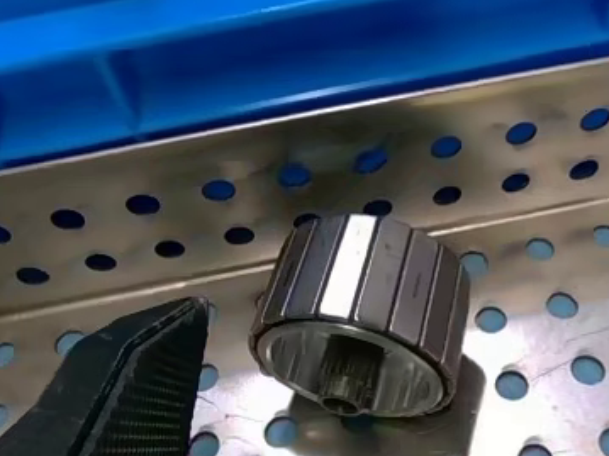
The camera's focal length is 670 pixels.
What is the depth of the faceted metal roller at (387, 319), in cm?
10.5
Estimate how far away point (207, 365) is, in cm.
13.0
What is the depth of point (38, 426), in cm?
6.5
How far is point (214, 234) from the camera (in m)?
0.13
